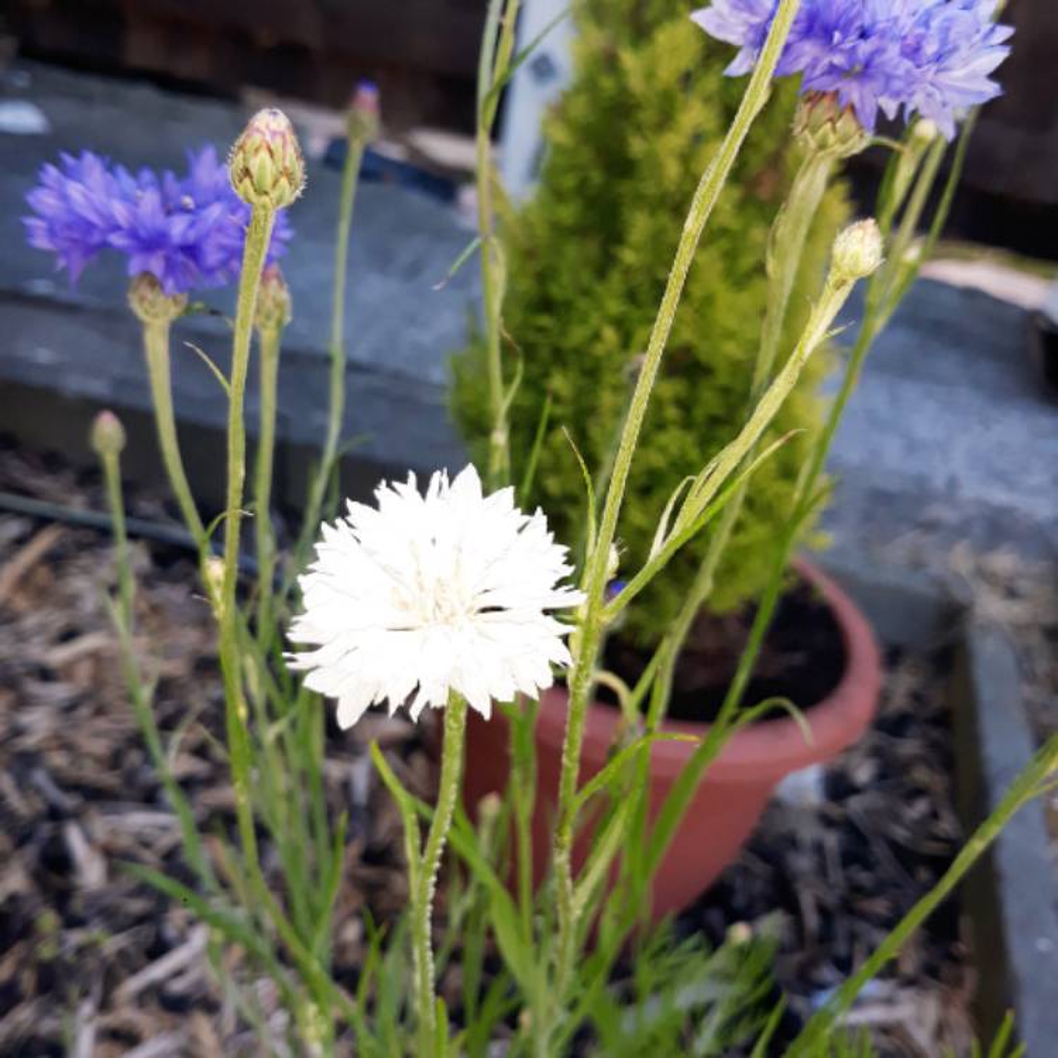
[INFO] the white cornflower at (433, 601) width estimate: 4.1 cm
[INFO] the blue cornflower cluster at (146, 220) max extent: 4.9 cm
